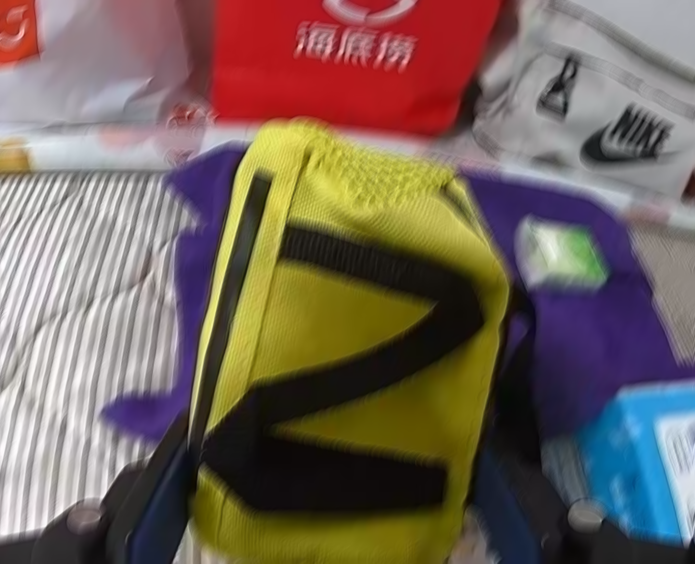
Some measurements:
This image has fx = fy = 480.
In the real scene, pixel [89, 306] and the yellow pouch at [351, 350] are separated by 9.5 inches, point to point.
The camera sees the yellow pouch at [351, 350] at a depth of 3.5 inches.
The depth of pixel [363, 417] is 3.7 inches.
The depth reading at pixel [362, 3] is 12.9 inches.
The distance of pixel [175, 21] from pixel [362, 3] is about 5.9 inches.
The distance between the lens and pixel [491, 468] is 3.6 inches.
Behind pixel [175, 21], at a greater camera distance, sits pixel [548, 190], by 2.8 inches.
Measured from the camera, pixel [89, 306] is 10.6 inches away.
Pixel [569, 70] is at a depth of 15.5 inches.
